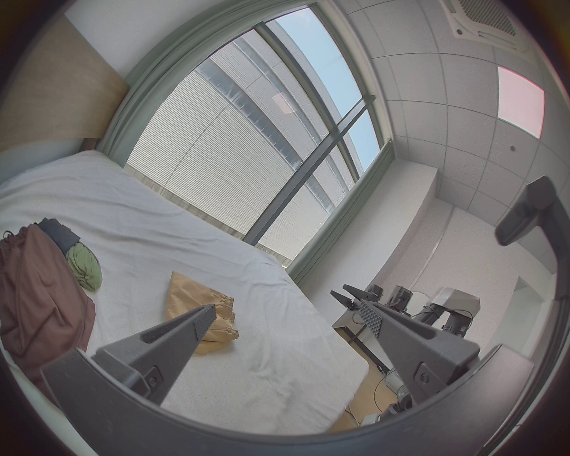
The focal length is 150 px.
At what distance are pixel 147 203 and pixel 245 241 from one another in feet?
3.51

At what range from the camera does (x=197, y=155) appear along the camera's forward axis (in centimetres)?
106.5

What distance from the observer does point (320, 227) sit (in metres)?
2.11

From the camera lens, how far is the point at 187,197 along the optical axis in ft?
3.82

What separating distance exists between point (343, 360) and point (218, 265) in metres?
0.91

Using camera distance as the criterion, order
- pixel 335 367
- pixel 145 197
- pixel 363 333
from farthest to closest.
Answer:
1. pixel 363 333
2. pixel 145 197
3. pixel 335 367

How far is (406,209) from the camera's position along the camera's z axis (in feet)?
6.08

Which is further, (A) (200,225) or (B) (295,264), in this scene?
(B) (295,264)

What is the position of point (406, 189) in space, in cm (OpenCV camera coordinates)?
(187.3, -60.9, 195.4)

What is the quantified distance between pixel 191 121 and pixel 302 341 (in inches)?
63.98

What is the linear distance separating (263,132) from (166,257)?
128.6 centimetres

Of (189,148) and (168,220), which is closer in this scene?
(168,220)

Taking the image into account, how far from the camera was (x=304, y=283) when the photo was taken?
226.2cm

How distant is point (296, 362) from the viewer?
50.4 cm

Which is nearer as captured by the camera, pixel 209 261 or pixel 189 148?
pixel 209 261

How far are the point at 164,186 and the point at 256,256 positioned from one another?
39.23 inches

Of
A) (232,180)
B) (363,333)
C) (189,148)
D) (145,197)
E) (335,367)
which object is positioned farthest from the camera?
(363,333)

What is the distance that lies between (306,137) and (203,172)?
3.672 feet

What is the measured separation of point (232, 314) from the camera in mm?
506

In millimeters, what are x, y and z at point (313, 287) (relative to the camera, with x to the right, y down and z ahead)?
(423, 865, 2165)

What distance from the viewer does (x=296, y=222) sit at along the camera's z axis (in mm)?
1864

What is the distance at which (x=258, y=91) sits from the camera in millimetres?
1056

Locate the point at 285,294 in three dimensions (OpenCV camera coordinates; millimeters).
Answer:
(4, 482, 1084)
